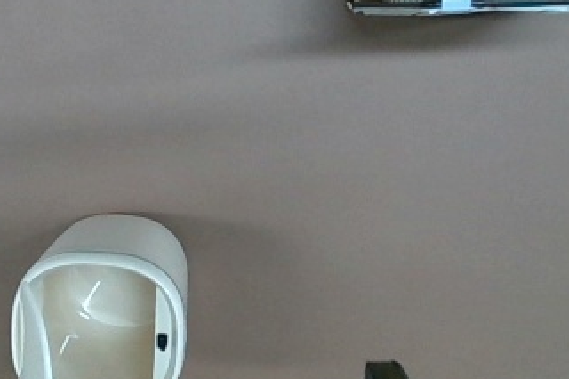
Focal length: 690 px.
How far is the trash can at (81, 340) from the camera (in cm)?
54.3
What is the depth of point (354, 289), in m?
0.638
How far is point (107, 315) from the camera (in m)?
0.560
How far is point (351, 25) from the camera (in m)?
0.598
